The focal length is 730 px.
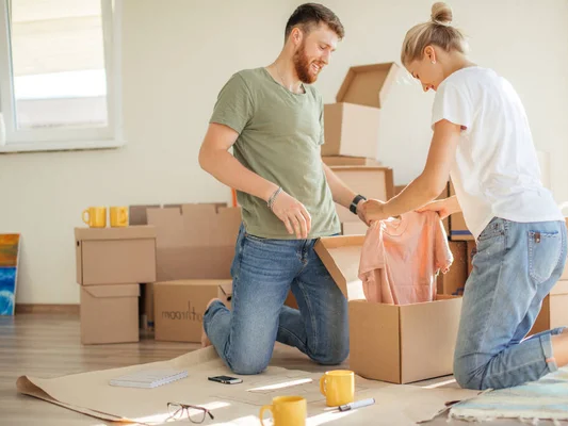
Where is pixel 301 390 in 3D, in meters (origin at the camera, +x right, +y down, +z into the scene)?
(0.05, 0.51, 2.11)

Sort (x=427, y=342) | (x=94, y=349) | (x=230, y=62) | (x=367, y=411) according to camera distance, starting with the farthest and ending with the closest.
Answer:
(x=230, y=62), (x=94, y=349), (x=427, y=342), (x=367, y=411)

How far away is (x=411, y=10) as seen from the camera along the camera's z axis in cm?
371

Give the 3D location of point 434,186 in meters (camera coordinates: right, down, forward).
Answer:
(0.40, -0.07, 1.96)

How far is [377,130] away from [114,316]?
57.6 inches

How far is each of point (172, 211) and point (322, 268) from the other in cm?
133

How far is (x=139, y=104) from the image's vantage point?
418cm

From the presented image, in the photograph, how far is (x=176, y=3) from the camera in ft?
13.5

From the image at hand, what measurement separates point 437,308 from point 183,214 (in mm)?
1693

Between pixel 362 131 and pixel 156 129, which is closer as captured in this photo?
pixel 362 131

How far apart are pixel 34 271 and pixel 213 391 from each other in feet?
8.36

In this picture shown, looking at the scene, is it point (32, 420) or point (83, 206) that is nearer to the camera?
point (32, 420)

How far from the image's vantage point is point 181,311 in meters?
3.20

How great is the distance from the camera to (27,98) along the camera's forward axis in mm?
4483

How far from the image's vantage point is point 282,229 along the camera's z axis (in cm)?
229

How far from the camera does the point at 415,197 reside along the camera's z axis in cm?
202

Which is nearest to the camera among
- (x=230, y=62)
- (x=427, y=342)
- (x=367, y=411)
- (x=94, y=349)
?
(x=367, y=411)

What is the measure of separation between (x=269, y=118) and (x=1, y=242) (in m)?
2.65

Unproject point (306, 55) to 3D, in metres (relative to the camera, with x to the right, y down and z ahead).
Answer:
(0.07, -0.50, 2.34)

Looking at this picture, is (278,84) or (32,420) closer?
(32,420)

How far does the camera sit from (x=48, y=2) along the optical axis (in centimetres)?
438

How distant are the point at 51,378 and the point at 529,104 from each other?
2501mm

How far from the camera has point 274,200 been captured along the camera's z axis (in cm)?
211
